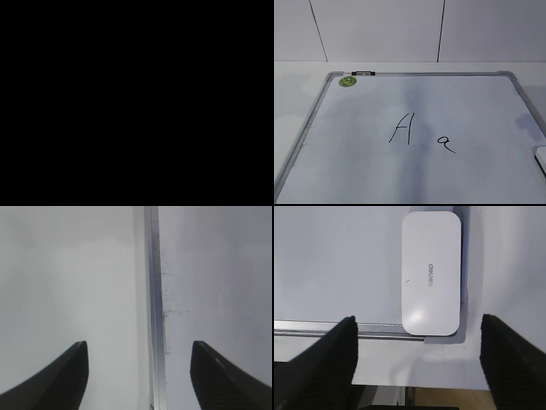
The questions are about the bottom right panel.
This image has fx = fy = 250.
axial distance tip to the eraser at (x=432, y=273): 13.5 centimeters
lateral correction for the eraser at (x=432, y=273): Right
